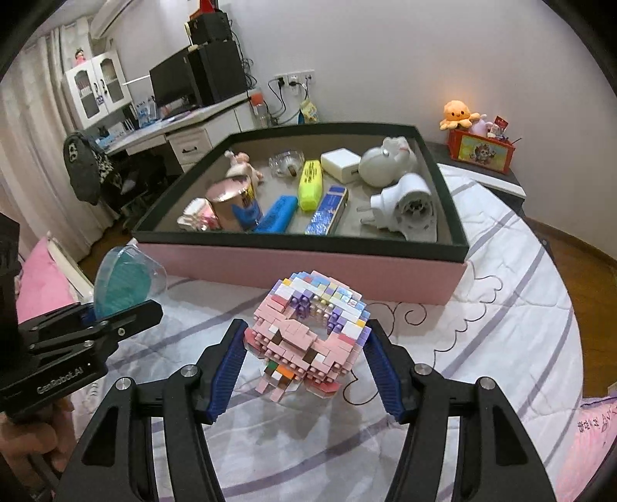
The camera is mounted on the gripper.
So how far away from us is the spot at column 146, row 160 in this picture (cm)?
146.9 cm
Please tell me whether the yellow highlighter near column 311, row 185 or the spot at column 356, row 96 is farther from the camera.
the spot at column 356, row 96
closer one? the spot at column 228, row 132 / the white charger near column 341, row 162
the white charger near column 341, row 162
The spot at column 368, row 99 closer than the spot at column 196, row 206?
no
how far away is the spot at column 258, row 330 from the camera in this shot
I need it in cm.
9.9 cm
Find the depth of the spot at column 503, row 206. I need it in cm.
20.9 cm
